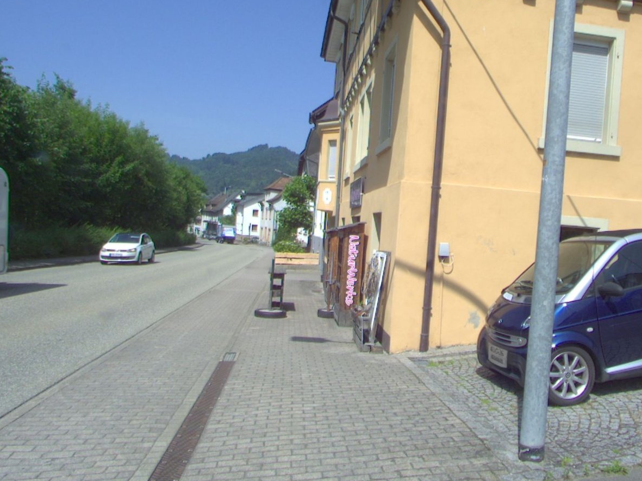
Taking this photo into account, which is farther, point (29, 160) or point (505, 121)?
point (29, 160)

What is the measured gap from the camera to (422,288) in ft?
24.3

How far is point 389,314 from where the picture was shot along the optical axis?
751cm

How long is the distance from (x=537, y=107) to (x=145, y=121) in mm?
39325

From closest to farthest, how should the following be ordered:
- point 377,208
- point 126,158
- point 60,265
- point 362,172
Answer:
point 377,208 → point 362,172 → point 60,265 → point 126,158

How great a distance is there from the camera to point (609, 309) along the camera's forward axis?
468 centimetres

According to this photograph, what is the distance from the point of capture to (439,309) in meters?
7.40

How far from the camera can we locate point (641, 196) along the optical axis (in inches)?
299

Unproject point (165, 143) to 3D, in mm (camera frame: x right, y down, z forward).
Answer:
(-13163, -8060, 47309)

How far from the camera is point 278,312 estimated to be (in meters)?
10.8

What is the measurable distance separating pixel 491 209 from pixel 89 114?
36641 millimetres

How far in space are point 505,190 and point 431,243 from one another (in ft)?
4.38

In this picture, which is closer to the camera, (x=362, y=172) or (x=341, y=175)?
(x=362, y=172)

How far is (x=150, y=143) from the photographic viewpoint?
42476 millimetres

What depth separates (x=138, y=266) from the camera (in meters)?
23.3

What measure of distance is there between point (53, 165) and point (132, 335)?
67.2ft

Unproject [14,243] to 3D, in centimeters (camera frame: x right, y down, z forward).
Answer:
(-725, 7, 1355)

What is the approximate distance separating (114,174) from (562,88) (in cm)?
3805

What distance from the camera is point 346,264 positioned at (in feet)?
32.7

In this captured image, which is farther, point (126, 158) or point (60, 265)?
point (126, 158)

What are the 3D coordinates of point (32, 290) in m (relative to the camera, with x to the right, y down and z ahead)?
(-6.62, 1.12, 13.11)

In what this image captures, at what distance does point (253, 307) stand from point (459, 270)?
588 cm

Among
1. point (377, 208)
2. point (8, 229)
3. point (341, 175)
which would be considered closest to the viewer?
point (377, 208)
